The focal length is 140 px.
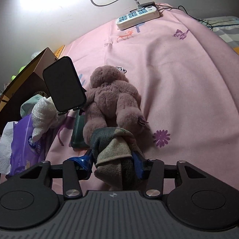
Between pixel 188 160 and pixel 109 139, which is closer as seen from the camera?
pixel 109 139

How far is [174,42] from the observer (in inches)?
11.03

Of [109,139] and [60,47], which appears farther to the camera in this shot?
[60,47]

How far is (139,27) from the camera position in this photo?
402 millimetres

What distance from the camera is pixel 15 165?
0.681 feet

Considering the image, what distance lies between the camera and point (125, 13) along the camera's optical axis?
53.4cm

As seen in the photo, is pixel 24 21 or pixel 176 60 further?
pixel 24 21

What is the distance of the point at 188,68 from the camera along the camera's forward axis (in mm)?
223

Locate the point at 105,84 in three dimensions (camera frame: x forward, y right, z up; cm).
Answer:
(23.6, -2.5, 6.2)

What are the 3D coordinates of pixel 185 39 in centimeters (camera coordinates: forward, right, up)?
(26.8, 16.7, 19.8)

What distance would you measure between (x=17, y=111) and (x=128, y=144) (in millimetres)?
382

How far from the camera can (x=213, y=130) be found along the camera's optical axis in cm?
15.4

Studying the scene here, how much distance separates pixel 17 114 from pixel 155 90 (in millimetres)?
399

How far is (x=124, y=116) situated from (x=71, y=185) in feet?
0.43

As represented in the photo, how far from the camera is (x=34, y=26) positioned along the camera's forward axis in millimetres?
509

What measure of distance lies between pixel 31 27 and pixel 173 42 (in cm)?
72.9

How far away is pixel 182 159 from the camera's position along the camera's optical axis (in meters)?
0.16
